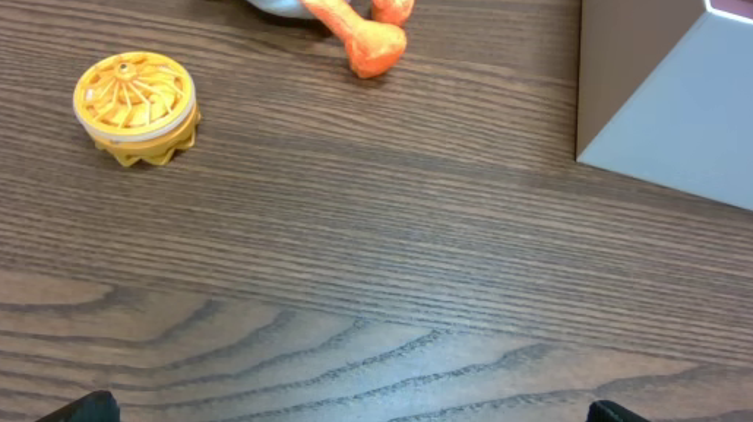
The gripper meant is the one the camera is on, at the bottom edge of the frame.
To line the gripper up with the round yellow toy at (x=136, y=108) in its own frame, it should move 9.3 cm to the left and 3.7 cm up.
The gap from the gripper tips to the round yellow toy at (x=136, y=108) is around 16.9 cm.
